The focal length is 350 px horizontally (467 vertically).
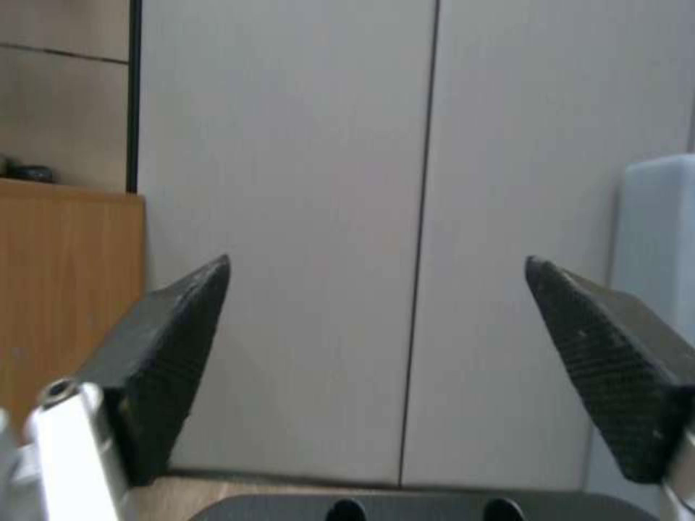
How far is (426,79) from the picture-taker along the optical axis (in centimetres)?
66.3

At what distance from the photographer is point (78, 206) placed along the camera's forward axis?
0.499 metres

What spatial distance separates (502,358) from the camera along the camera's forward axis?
2.405 ft

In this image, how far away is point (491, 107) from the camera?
0.671 metres

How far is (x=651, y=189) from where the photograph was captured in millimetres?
633

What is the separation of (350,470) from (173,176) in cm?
57.7

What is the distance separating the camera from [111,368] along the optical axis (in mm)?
76

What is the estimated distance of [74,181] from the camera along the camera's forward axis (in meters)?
0.654

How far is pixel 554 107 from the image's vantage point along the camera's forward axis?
67.3 centimetres

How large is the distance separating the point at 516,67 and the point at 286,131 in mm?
444

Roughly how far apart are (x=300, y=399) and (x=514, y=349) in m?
0.453

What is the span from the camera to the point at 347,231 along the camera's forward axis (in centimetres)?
69.3

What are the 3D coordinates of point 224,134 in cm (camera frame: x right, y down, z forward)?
(-22.9, -17.3, 66.4)

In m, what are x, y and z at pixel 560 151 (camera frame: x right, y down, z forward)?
(0.419, -0.154, 0.684)

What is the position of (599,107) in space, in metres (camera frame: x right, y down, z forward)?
(0.490, -0.216, 0.674)

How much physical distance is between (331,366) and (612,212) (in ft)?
2.005

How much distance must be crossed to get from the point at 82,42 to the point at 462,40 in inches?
26.99

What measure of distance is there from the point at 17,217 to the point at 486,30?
29.15 inches
